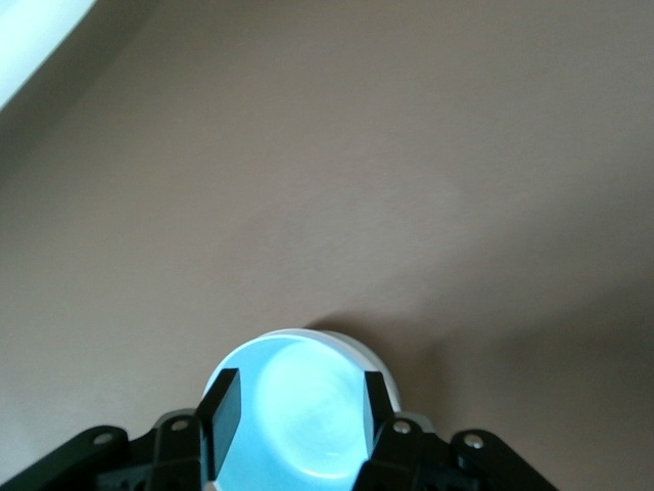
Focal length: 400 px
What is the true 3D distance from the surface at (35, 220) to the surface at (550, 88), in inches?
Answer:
17.4
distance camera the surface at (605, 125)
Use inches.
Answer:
8.5
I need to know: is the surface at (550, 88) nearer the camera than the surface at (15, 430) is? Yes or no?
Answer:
yes
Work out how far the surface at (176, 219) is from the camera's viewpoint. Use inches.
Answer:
12.5
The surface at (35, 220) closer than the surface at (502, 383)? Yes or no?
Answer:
no
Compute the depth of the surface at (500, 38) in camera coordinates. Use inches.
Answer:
9.2
